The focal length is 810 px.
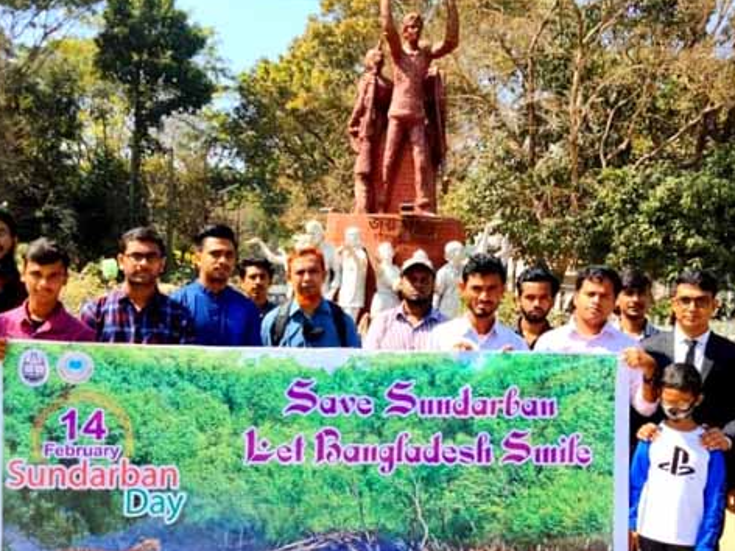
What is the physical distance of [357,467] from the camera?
2783 millimetres

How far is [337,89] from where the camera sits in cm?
2373

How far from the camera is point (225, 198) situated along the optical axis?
3030 centimetres

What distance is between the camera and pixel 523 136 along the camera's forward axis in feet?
56.8

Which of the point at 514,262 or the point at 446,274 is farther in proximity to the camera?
the point at 514,262

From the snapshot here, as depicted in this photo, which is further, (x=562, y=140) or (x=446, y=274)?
(x=562, y=140)

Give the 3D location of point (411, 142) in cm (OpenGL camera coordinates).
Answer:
(56, 167, -1022)

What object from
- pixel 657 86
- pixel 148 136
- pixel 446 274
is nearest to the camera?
pixel 446 274

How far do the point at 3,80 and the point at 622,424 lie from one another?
2176cm

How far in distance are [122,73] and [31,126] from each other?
3957 millimetres

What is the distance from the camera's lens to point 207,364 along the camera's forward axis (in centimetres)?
274

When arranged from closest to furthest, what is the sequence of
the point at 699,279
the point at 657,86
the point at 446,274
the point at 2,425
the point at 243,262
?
1. the point at 2,425
2. the point at 699,279
3. the point at 243,262
4. the point at 446,274
5. the point at 657,86

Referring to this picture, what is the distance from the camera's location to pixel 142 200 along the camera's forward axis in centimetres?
2724

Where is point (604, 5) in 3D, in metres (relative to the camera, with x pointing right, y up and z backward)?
(4.70, 5.35, -16.19)

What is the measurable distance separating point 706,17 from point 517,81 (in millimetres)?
3795

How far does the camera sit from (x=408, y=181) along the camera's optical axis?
34.2 feet

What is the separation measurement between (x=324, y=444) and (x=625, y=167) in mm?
14342

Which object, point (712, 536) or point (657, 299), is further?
point (657, 299)

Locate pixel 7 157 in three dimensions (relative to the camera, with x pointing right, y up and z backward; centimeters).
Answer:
(-950, 310, -2113)

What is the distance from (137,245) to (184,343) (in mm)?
441

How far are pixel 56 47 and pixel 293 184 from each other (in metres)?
8.59

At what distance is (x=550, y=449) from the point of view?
285 centimetres

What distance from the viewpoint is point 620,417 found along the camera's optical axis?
286cm
